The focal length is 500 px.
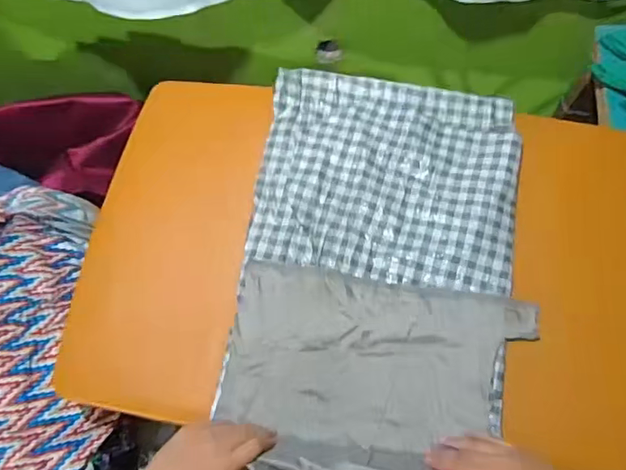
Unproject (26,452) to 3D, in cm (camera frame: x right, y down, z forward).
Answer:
(-36.7, 27.9, 64.8)

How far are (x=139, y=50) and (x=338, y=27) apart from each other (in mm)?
491

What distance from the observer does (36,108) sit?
1.17 metres

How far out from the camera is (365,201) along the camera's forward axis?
0.67m

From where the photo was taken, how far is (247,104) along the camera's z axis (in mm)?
827

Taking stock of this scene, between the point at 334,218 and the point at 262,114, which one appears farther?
the point at 262,114

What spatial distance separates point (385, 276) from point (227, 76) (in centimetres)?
78.6

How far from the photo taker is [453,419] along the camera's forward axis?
0.56 metres

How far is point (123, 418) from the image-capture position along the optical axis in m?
0.67

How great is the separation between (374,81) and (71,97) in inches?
31.23

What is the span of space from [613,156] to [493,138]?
151mm

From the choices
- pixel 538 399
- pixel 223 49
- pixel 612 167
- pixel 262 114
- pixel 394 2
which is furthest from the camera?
pixel 223 49

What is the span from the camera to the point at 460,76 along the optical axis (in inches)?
44.92

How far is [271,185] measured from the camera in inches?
27.24

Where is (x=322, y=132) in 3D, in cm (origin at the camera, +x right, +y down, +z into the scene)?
(1.5, -14.6, 71.5)

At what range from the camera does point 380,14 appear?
1044mm

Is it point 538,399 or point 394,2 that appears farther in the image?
point 394,2

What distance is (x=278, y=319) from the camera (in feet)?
1.99

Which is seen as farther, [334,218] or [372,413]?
[334,218]

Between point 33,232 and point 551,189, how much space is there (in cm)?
79.5

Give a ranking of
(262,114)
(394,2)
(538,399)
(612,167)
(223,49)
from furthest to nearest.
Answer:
1. (223,49)
2. (394,2)
3. (262,114)
4. (538,399)
5. (612,167)

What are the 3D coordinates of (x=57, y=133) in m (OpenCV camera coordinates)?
(-0.607, -0.241, 1.209)

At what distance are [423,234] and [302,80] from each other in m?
0.29
